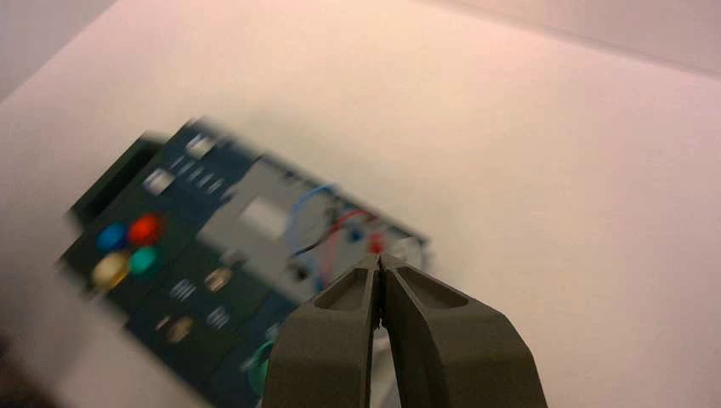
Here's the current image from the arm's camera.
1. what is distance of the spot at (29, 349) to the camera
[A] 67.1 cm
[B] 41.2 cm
B
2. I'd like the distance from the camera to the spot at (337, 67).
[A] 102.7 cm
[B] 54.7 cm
B
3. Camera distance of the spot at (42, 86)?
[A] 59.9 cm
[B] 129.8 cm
A
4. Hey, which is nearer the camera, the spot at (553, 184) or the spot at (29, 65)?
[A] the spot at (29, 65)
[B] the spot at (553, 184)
B
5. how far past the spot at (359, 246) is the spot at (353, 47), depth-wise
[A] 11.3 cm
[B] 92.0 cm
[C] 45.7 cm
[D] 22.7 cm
D
